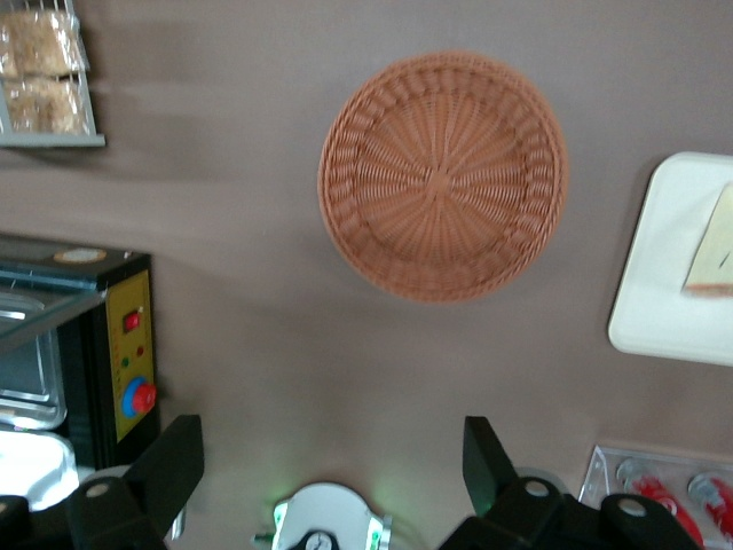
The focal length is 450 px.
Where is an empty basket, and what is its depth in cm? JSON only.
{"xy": [443, 174], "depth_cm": 56.1}
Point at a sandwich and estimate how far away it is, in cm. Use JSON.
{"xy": [712, 253], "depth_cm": 57.0}
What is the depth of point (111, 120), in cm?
59.9
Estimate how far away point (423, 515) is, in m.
0.744
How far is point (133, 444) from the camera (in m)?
0.660
